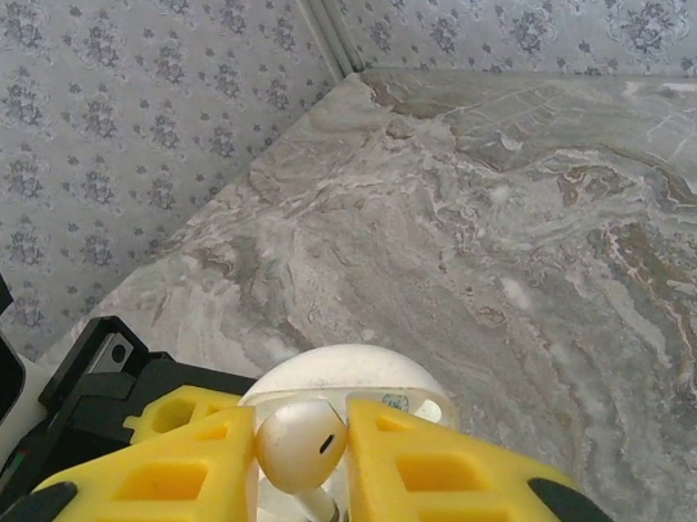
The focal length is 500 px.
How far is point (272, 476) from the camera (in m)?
0.087
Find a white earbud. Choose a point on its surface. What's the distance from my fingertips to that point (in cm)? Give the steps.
Where the fingertips would meet: at (302, 428), depth ≈ 9.3 cm
White earbud: at (302, 437), depth ≈ 8.6 cm
Forward = object depth − fingertip depth = 8.6 − 9.3 = -0.7 cm
Right of the fingertips ≈ 0.0 cm
Down from the fingertips ≈ -0.1 cm
Total distance = √(forward² + right² + down²) = √((-0.7)² + 0.0² + (-0.1)²) = 0.7 cm
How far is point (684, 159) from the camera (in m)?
0.373
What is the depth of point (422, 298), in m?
0.399
